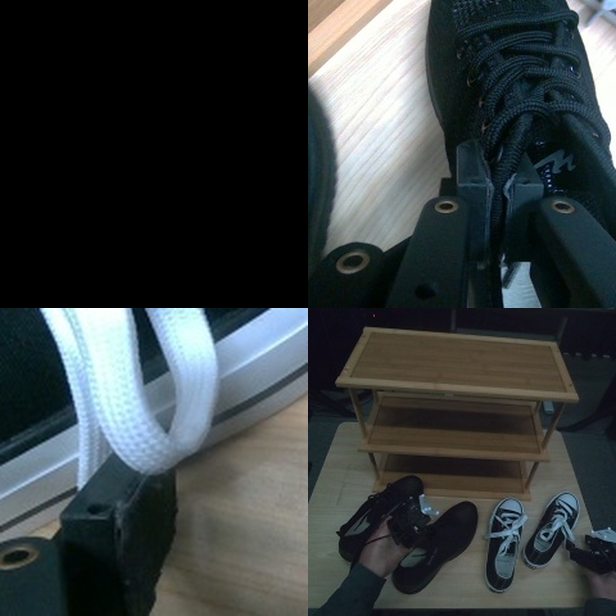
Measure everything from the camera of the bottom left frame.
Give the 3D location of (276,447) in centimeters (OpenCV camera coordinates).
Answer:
(3.8, -0.4, 14.5)

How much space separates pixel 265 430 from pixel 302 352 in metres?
0.029

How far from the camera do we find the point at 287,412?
14.9cm

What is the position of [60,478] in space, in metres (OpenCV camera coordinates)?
(-0.024, 0.004, 0.140)

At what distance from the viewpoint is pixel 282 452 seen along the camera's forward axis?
144mm

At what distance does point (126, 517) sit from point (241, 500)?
0.241 feet

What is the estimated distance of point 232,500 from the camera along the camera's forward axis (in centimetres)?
14.2

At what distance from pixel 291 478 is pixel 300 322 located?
0.046m

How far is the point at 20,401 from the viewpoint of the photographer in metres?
0.141

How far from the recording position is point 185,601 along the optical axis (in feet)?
0.443

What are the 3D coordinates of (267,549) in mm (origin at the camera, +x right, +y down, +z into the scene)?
(32, 25, 134)

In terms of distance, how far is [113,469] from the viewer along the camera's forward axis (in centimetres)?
8.7

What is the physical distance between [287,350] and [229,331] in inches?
0.67

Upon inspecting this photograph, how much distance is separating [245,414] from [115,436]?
0.225ft

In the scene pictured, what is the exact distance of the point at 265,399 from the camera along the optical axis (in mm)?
138

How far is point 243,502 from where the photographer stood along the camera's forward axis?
14.1 centimetres

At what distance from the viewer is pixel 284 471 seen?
14.1 centimetres

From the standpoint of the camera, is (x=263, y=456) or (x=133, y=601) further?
(x=263, y=456)
